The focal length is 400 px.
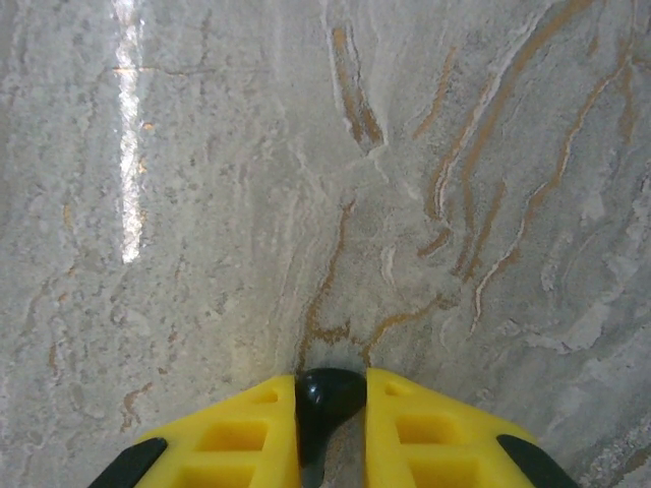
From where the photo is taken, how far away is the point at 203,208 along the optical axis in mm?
85

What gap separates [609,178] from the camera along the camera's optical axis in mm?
82

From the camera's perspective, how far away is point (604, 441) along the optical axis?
98 millimetres

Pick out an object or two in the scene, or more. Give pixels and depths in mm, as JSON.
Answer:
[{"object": "black earbud", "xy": [328, 399], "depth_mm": 86}]

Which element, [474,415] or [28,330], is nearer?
[474,415]

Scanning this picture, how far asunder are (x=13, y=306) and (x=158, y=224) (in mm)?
41

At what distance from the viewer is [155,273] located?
0.291 ft

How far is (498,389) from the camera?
95 mm

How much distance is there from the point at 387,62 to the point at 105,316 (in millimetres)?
83

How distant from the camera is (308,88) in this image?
0.079 meters

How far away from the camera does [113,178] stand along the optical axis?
0.084 m

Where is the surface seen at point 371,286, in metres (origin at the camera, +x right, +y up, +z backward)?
(0.010, -0.010, -0.089)

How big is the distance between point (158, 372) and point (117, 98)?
62mm

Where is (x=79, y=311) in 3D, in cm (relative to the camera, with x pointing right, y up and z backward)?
(-5.7, -1.6, -9.1)

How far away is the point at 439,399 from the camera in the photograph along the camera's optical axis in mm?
76

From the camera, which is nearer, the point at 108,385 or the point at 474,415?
the point at 474,415

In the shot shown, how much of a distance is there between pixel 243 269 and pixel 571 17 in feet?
0.271
